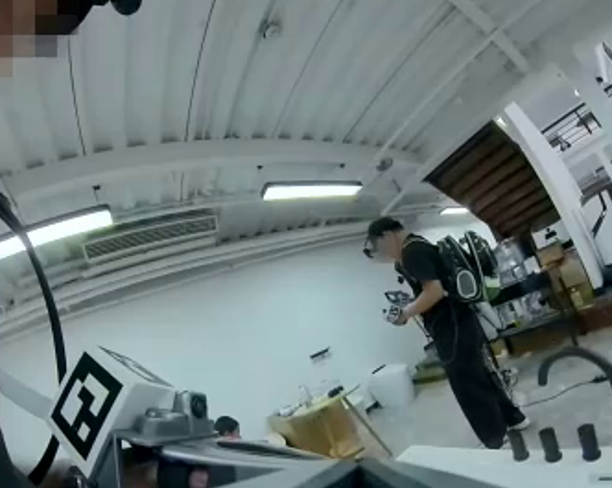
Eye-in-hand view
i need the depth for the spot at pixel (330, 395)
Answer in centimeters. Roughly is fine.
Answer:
About 183 centimeters.
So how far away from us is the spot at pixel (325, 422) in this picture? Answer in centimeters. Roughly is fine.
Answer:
About 177 centimeters.
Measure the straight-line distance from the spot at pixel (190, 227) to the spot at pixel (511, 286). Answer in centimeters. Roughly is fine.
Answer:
About 310 centimeters.
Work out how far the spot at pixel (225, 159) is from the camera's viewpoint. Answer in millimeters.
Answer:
About 2191 millimeters.
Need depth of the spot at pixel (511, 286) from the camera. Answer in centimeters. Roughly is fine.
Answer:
About 218 centimeters.
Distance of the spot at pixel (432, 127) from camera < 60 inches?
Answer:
No.
